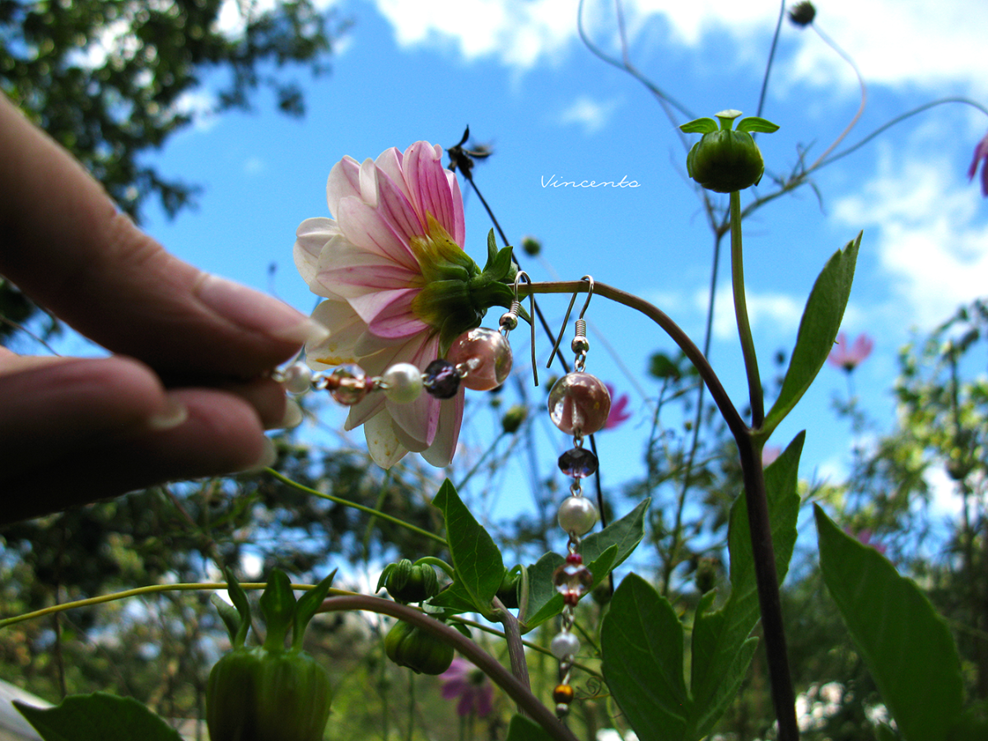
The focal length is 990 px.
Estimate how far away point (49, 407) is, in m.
0.119
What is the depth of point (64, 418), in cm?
11.9
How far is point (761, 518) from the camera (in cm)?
15.1
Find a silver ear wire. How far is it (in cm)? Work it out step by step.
Pixel: (513, 319)
Edges: (518, 271), (537, 385)
Size in the image = sqrt((537 - 518)^2 + (385 - 271)^2) = 116 px
True size: about 2.1 cm
Depth = focal length * true size / size in the image = 990 * 2.1 / 116 = 17.9 cm
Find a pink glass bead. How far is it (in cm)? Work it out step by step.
Pixel: (481, 359)
Edges: (463, 334), (500, 384)
Size in the image = sqrt((500 - 463)^2 + (384 - 334)^2) = 62 px
True size: about 1.1 cm
Depth = focal length * true size / size in the image = 990 * 1.1 / 62 = 17.6 cm
